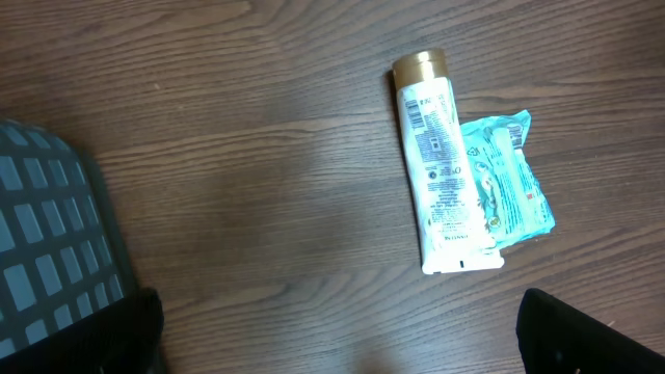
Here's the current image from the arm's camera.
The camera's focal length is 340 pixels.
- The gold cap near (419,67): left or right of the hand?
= right
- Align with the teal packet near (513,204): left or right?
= right
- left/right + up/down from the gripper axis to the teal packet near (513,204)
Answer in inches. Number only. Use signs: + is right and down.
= (7, 3)
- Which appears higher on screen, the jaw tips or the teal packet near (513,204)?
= the teal packet near (513,204)
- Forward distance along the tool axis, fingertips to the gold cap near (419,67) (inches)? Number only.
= 9
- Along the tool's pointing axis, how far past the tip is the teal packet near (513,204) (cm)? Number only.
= 21
